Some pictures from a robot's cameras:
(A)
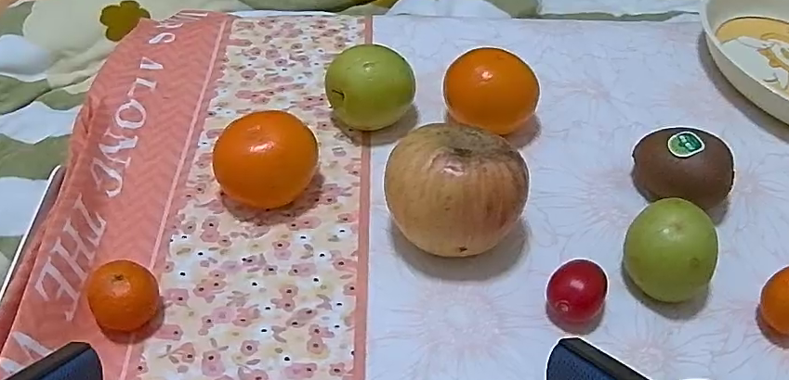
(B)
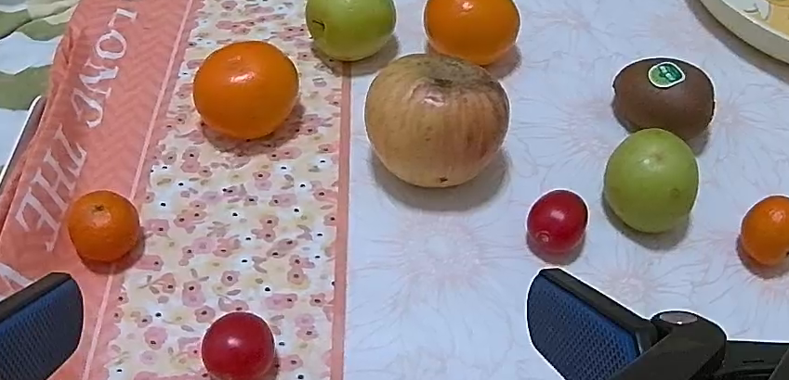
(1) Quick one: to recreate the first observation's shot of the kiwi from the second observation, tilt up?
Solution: yes
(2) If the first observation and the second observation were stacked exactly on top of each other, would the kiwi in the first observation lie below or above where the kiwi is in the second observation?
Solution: below
